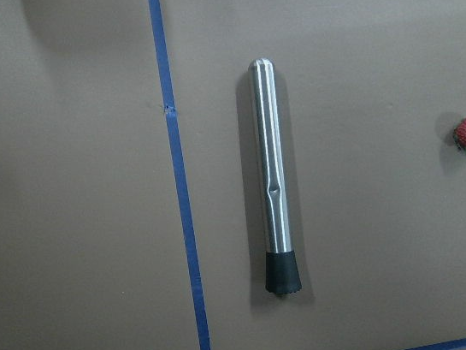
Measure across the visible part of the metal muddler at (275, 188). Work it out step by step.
Real size ≈ 20.5 cm
Endpoints: (265, 59), (284, 292)
Apparent size = sqrt((284 - 265)^2 + (292 - 59)^2) = 234 px
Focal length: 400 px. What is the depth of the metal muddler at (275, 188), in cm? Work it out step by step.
Depth = focal length * real size / apparent size = 400 * 20.5 / 234 = 35.0 cm
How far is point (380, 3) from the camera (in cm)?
37.4
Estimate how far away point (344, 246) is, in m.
0.375
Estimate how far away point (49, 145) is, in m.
0.357
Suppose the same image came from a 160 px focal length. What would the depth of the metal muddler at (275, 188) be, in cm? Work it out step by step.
Depth = focal length * real size / apparent size = 160 * 20.5 / 234 = 14.0 cm
